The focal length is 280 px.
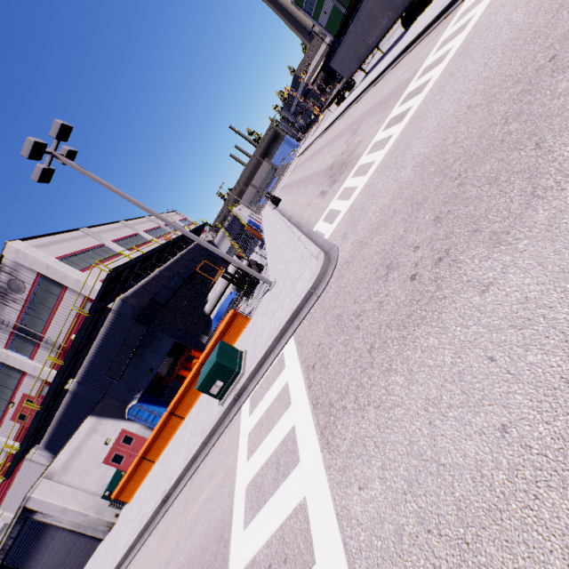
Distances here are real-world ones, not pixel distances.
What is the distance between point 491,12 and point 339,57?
2446 centimetres

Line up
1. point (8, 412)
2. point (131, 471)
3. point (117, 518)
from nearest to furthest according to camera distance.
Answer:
point (131, 471) < point (117, 518) < point (8, 412)

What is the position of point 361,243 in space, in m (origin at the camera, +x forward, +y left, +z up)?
(7.46, -2.02, 1.08)

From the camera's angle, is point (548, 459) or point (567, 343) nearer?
point (548, 459)

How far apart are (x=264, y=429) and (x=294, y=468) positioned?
1.92 meters

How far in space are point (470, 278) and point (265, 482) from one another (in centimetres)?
507

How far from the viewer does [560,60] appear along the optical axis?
14.6ft

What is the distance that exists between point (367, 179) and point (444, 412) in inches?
337

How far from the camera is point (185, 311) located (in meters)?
24.9

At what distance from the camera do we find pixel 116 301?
2056 centimetres

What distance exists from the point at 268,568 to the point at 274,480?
119 centimetres

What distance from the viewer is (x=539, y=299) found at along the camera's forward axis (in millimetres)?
2848

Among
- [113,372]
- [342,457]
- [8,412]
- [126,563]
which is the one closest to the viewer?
[342,457]

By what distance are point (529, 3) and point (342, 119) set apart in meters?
21.5

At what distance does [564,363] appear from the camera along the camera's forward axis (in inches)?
94.3

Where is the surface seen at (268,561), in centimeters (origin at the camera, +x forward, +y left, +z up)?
(425, 25, -414)

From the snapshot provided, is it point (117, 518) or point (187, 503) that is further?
point (117, 518)

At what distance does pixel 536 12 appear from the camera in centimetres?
584

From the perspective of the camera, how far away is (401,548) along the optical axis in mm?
2744

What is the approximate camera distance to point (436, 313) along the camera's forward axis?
3920mm

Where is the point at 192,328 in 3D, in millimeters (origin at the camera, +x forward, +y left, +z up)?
(23188, 7500, -3587)

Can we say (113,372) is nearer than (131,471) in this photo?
No

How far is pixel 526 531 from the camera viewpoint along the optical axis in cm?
207
